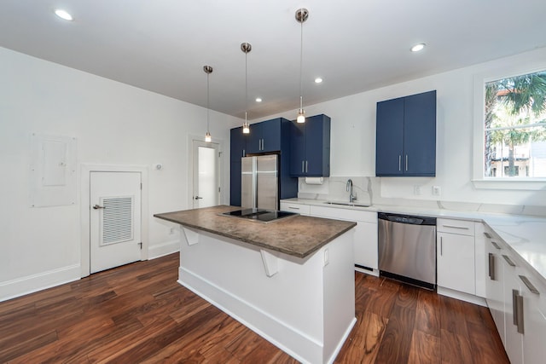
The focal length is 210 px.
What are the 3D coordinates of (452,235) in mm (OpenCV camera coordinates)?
(1975, 591, 2303)

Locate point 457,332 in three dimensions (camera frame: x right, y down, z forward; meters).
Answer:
(1.61, 1.31, 1.82)

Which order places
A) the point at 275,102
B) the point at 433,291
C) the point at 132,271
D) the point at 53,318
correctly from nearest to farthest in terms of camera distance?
the point at 53,318 → the point at 433,291 → the point at 132,271 → the point at 275,102

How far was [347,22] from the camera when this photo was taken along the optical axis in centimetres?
190

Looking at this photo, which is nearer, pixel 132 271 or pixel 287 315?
pixel 287 315

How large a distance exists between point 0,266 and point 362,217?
14.2 ft

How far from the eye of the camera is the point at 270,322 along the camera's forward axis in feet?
5.79

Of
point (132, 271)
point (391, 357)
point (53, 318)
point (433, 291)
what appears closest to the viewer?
point (391, 357)

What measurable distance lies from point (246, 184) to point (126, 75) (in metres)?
2.52

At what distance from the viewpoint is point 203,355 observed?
1611 mm

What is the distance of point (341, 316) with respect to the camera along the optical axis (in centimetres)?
173

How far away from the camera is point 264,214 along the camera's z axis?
2342 millimetres

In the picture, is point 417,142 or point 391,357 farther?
point 417,142

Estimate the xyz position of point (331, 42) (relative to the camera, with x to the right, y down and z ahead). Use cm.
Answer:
(61, -145, 217)

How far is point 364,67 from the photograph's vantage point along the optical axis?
2678mm

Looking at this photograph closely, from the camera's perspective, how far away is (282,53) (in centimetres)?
237

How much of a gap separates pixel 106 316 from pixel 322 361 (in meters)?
2.07

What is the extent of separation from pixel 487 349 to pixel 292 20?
316 cm

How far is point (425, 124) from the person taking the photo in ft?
8.84

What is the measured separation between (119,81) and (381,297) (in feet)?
15.0

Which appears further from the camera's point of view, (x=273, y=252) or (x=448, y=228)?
(x=448, y=228)

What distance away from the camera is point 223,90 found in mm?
3395

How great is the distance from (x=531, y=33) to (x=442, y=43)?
2.54ft
